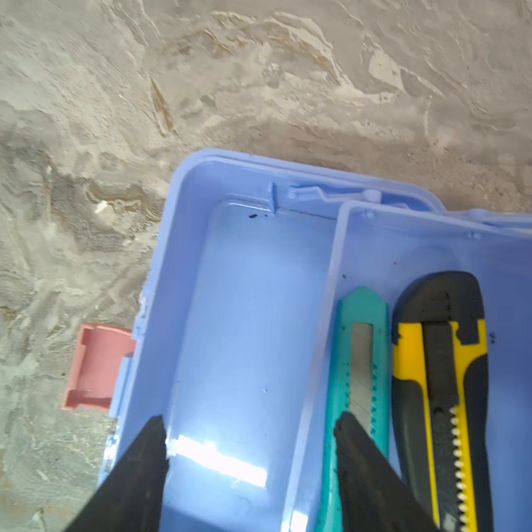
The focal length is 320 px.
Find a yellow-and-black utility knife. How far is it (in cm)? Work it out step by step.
Position in the image: (438, 318)
Endpoints: (392, 409), (486, 406)
Apparent size = √((486 - 392)² + (409 - 406)²) = 94 px
Real size ≈ 3.9 cm
Depth = focal length · real size / apparent size = 320 · 3.9 / 94 = 13.3 cm
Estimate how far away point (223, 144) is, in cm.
26.6
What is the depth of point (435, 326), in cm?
14.2
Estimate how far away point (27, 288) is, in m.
0.277
